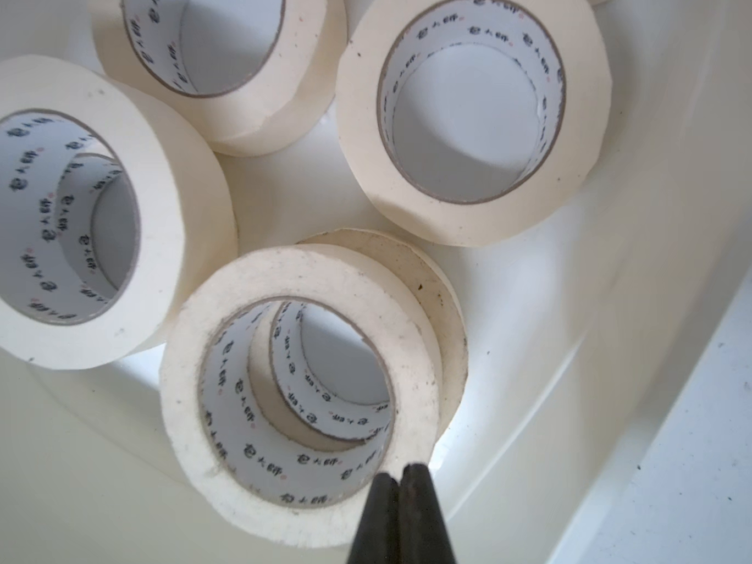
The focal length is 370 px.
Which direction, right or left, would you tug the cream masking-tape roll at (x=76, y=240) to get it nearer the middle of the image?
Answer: right
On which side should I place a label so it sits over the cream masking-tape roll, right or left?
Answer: left
